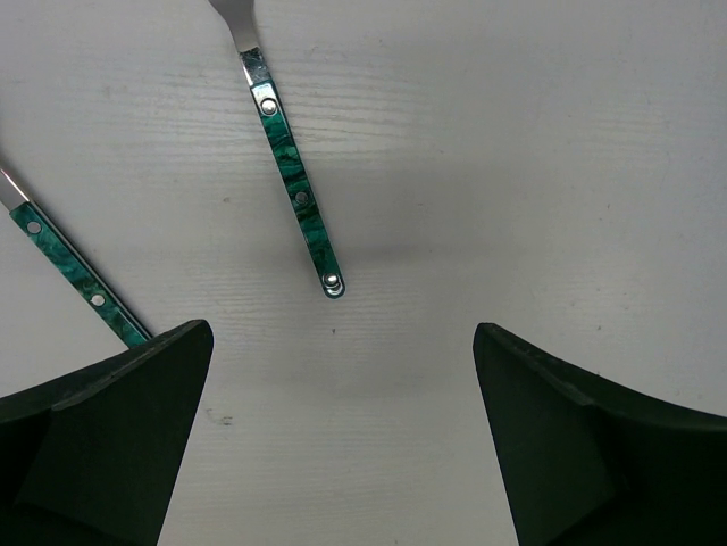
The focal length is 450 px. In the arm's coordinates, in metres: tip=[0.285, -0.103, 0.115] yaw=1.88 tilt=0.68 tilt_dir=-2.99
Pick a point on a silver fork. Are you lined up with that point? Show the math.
Silver fork: pixel (297, 188)
Going straight down, the gripper lands at: (328, 276)
Offset right in the picture ≈ -0.016 m
Offset up in the picture ≈ 0.046 m
Picture right, in the arm's axes = (cos(yaw), sin(yaw)) = (cos(1.88), sin(1.88)) = (-0.304, 0.953)
Picture up, in the arm's axes = (-sin(yaw), cos(yaw)) = (-0.953, -0.304)
Move = offset right × picture right + offset up × picture up = -0.016 × (-0.304, 0.953) + 0.046 × (-0.953, -0.304) = (-0.039, -0.029) m
Goal = tip + move = (0.285, -0.103) + (-0.039, -0.029) = (0.246, -0.132) m
Distance to move = √((-0.039)² + (-0.029)²) = 0.049 m
Lined up (within 0.02 m)? 0.049 ≥ 0.02, so no
